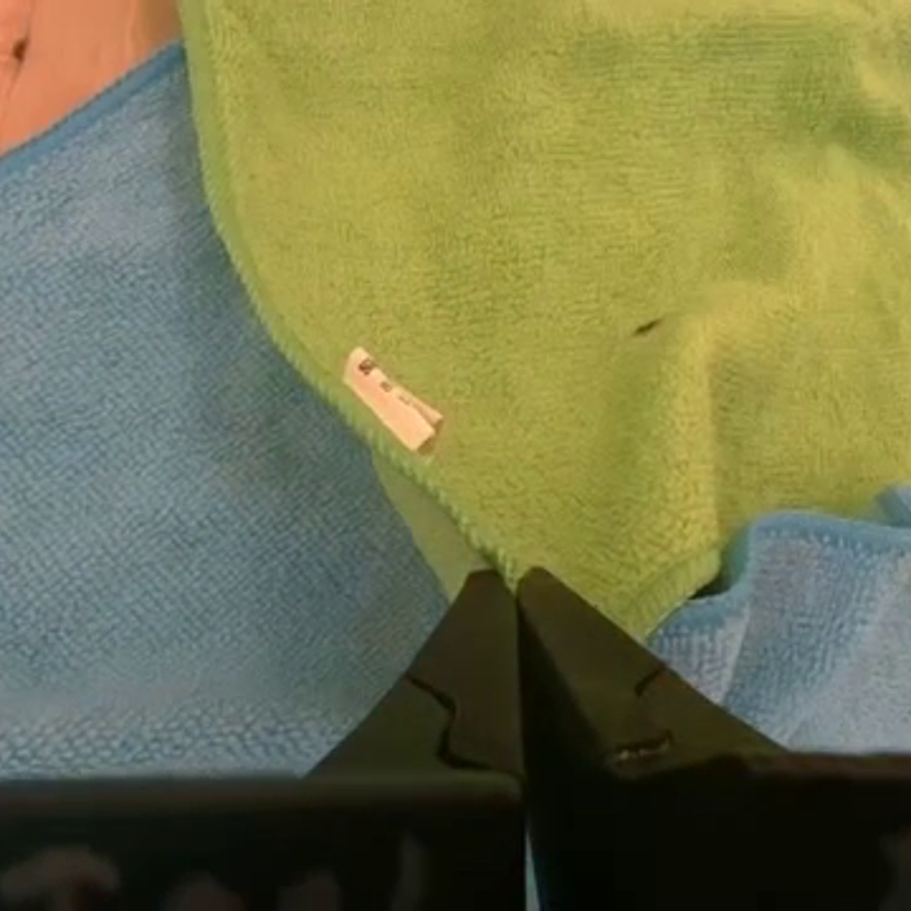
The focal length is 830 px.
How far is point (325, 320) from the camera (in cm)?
17.5
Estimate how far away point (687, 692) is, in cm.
7.1
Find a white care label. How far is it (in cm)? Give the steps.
Pixel: (408, 418)
Edges: (346, 366), (433, 438)
Size in pixels = sqrt((433 - 346)^2 + (438 - 366)^2) = 113 px
Actual size: about 2.4 cm
Depth = focal length * actual size / size in pixels = 830 * 2.4 / 113 = 17.6 cm
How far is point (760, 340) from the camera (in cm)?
20.1
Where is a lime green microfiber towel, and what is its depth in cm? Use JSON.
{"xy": [770, 254], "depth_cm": 21.1}
